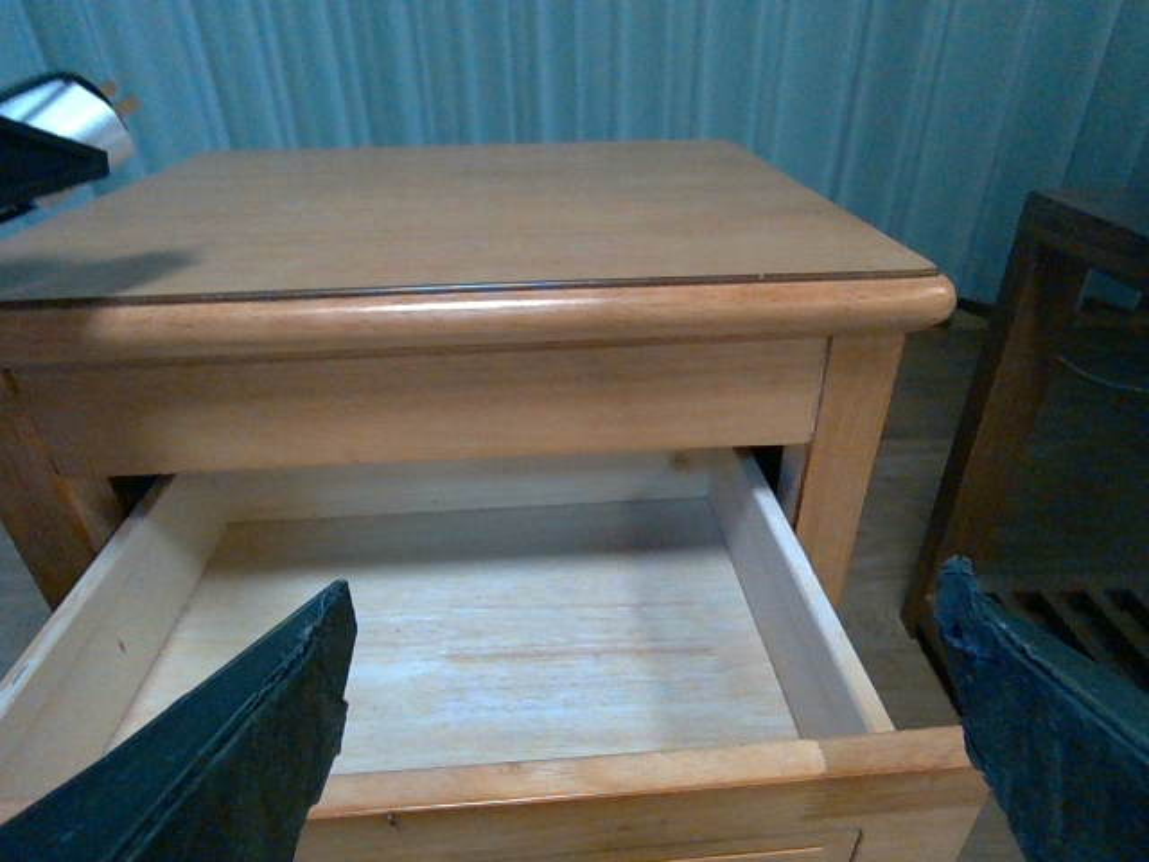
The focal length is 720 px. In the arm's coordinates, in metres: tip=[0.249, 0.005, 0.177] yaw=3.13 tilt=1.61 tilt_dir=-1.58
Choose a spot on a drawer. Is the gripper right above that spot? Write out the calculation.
Drawer: at (607, 668)
Going straight down, the gripper lands: below the image
Error right in the image ~ 0.003 m
Error up in the image ~ 0.201 m
Image right, in the arm's axes = (cos(yaw), sin(yaw)) = (cos(3.13), sin(3.13)) = (-1.000, 0.012)
Image up, in the arm's axes = (-sin(yaw), cos(yaw)) = (-0.012, -1.000)
Move = error right * image right + error up * image up = 0.003 * (-1.000, 0.012) + 0.201 * (-0.012, -1.000) = (-0.005, -0.201) m
Goal = tip + move = (0.249, 0.005) + (-0.005, -0.201) = (0.244, -0.196) m
Distance to move = sqrt((-0.005)**2 + (-0.201)**2) = 0.201 m
Lined up (within 0.02 m)? 0.201 >= 0.02, so no
